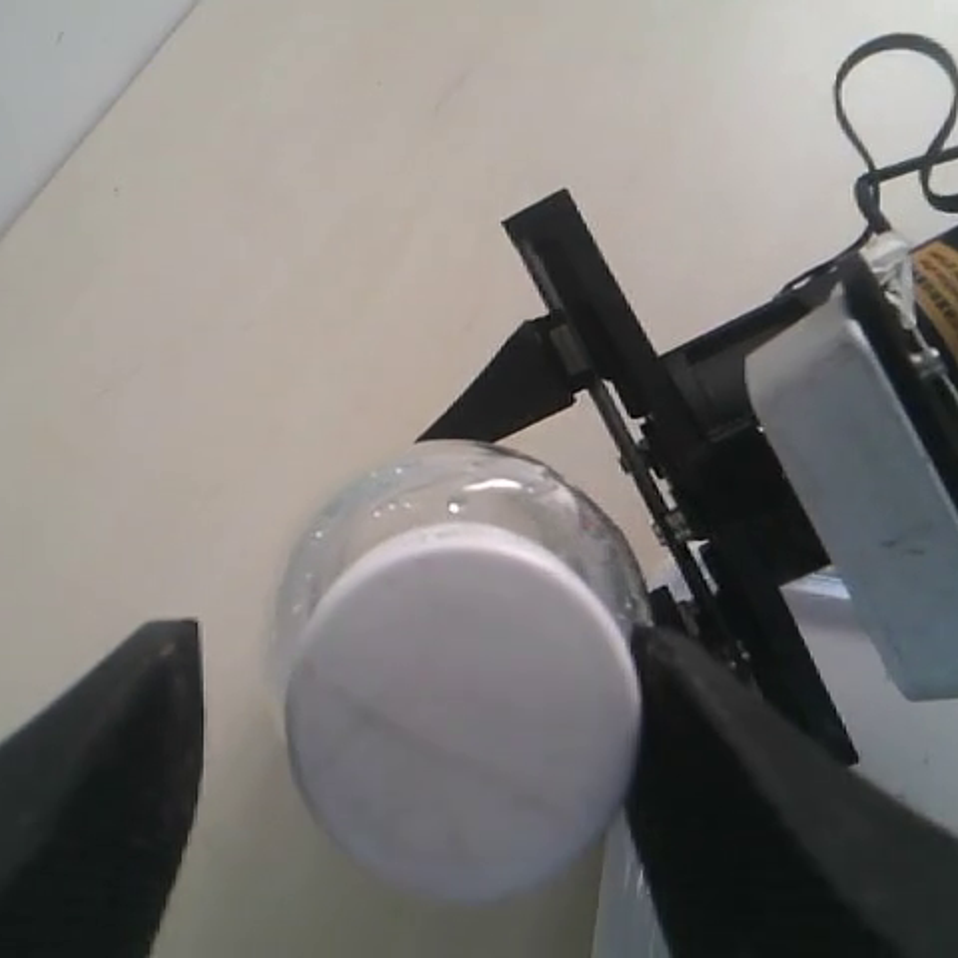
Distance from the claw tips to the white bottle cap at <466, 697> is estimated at 2.4 cm.
